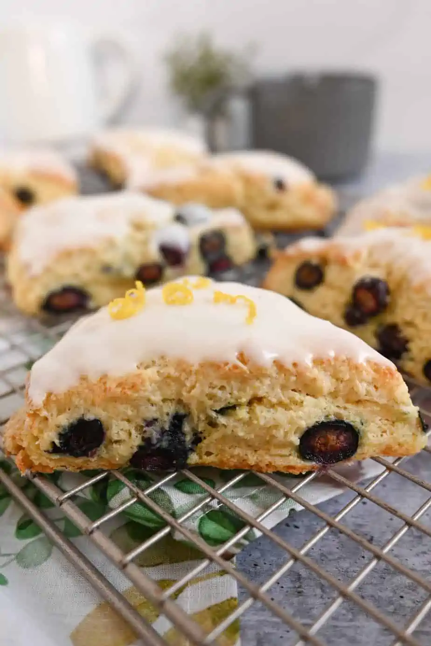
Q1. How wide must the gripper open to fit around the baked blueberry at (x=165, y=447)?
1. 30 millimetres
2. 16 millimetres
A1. 2. 16 millimetres

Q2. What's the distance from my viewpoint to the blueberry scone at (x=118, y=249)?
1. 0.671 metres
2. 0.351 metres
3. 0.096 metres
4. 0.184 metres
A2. 2. 0.351 metres

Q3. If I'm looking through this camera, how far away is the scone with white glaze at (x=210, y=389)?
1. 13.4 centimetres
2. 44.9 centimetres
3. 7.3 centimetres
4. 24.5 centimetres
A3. 4. 24.5 centimetres

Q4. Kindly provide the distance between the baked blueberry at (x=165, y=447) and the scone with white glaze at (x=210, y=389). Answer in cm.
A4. 2.0 centimetres

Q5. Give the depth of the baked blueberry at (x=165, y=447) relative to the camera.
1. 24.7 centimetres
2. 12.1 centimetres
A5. 1. 24.7 centimetres

